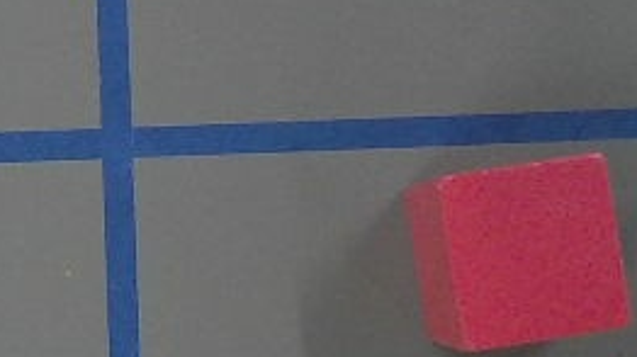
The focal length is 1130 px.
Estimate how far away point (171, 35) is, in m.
0.373
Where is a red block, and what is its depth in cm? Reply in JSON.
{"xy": [516, 248], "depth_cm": 32.2}
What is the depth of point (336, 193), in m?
0.372
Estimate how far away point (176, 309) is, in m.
0.370
